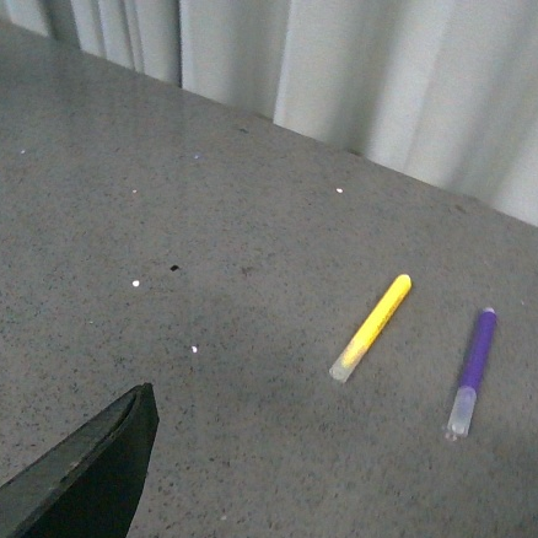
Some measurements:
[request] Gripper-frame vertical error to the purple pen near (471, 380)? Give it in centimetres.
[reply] 18.3 cm down
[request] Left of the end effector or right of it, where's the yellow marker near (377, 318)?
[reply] right
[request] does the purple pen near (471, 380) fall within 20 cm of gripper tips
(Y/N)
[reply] N
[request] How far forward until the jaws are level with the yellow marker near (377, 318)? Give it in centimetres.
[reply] 28.3 cm
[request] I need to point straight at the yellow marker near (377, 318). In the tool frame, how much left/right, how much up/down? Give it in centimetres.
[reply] 5.4 cm to the right, 15.6 cm down
